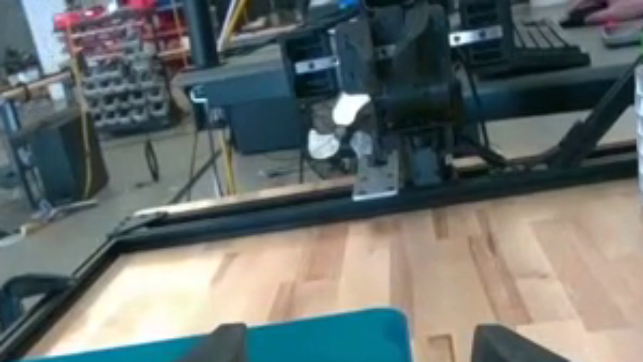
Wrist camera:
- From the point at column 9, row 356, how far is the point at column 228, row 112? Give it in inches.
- 29.3 inches
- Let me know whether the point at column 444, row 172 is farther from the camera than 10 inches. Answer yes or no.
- Yes
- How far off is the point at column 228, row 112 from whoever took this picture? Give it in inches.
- 49.9 inches
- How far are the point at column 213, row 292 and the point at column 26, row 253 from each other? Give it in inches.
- 118.2 inches
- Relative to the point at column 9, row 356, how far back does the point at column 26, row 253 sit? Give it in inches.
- 108.4 inches
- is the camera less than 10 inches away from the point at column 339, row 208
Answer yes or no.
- No
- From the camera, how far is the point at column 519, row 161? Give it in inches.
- 30.8 inches
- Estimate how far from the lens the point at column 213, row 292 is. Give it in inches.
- 26.1 inches
